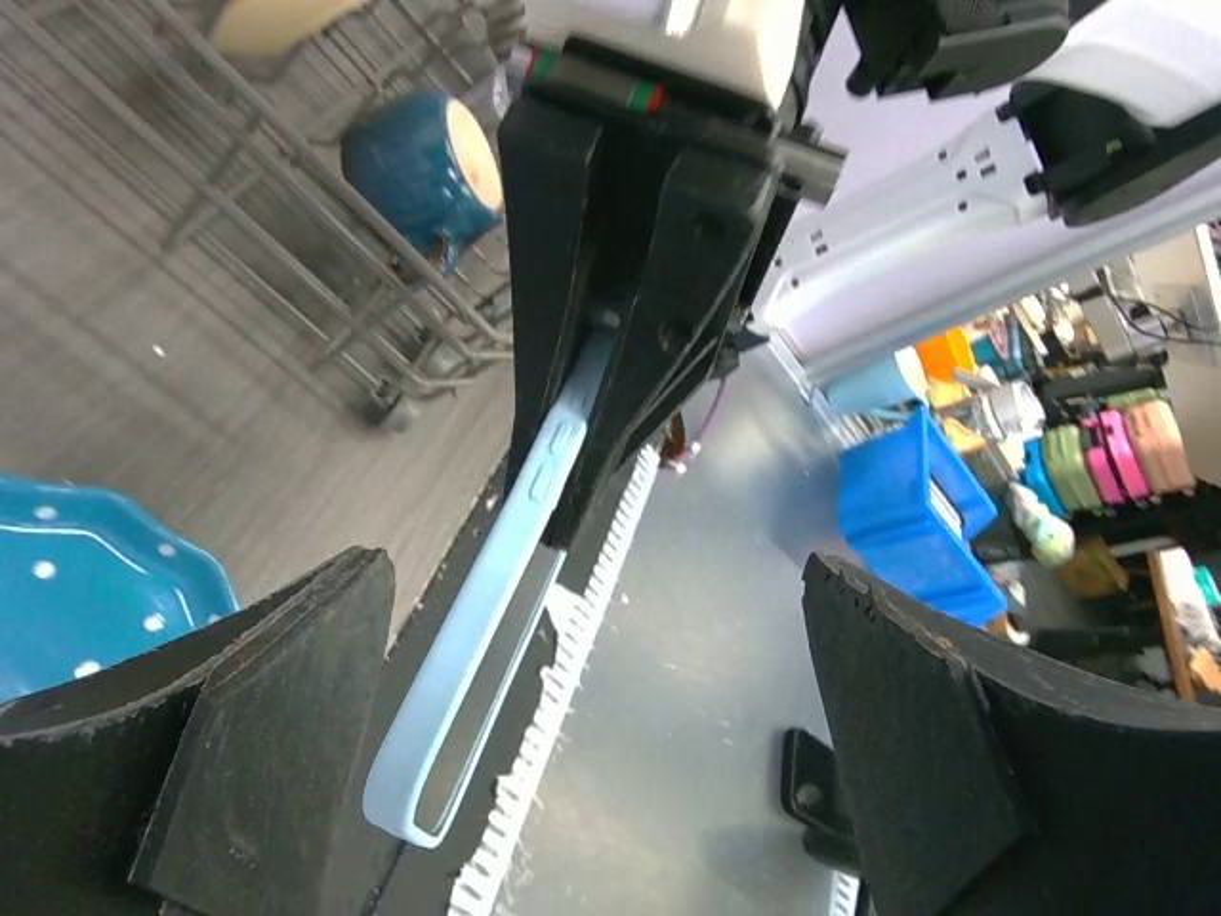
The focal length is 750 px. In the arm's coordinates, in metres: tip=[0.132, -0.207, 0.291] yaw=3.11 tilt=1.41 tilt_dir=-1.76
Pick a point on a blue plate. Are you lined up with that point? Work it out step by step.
Blue plate: at (100, 582)
Where the gripper would land, going straight down: (468, 599)
Offset right in the picture: about -0.037 m
Offset up in the picture: about 0.047 m
Picture right, in the arm's axes = (cos(yaw), sin(yaw)) = (cos(3.11), sin(3.11)) = (-1.000, 0.032)
Picture up, in the arm's axes = (-sin(yaw), cos(yaw)) = (-0.032, -1.000)
Move = offset right * picture right + offset up * picture up = -0.037 * (-1.000, 0.032) + 0.047 * (-0.032, -1.000) = (0.035, -0.048) m
Goal = tip + move = (0.132, -0.207) + (0.035, -0.048) = (0.167, -0.255) m
Distance to move = sqrt(0.035^2 + (-0.048)^2) = 0.059 m
Lined up (within 0.02 m)? 0.059 >= 0.02, so no
